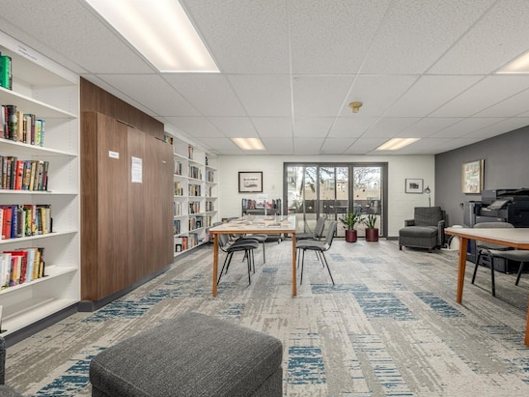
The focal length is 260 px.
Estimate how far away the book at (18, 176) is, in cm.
223.8
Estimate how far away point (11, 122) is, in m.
2.170
